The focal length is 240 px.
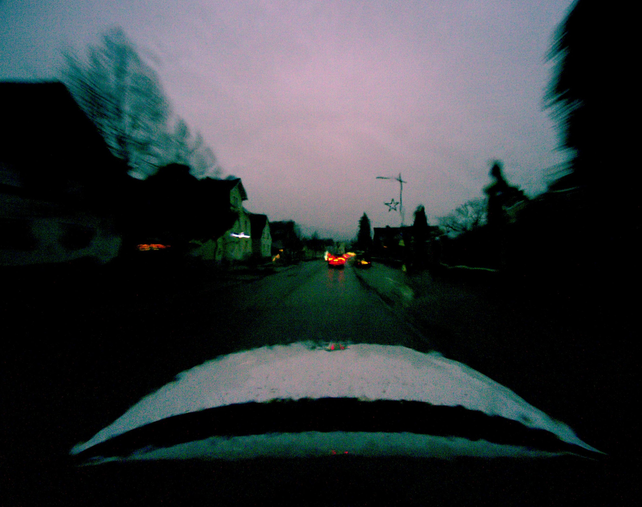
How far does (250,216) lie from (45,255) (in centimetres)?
3067

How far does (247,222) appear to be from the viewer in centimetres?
4133

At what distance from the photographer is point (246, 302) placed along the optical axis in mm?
7831

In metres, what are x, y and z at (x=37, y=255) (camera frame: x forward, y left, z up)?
(12.11, 14.52, -0.18)

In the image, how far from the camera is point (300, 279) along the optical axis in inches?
585

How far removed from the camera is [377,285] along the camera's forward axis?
11590 mm

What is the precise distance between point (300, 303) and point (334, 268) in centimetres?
1995

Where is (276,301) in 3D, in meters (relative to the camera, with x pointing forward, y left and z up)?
(7.86, 1.61, -1.61)

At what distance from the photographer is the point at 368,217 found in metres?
61.1

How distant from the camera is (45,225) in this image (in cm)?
1246

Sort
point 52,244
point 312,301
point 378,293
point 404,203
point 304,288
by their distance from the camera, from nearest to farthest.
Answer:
1. point 312,301
2. point 378,293
3. point 304,288
4. point 52,244
5. point 404,203

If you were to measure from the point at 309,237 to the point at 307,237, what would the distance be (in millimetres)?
484

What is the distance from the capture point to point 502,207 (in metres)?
10.5

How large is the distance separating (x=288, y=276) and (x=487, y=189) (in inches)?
513

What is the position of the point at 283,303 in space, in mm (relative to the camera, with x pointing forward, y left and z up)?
(7560, 1312, -1612)

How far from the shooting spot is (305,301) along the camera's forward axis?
777 centimetres

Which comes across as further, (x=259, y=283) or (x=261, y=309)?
(x=259, y=283)

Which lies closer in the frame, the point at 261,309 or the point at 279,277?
the point at 261,309

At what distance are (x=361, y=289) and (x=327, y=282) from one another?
3.00 m

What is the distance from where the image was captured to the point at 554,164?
173 inches

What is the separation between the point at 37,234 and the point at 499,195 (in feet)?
73.0

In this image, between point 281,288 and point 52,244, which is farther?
point 52,244

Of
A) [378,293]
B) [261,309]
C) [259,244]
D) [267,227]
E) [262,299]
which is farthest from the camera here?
[267,227]
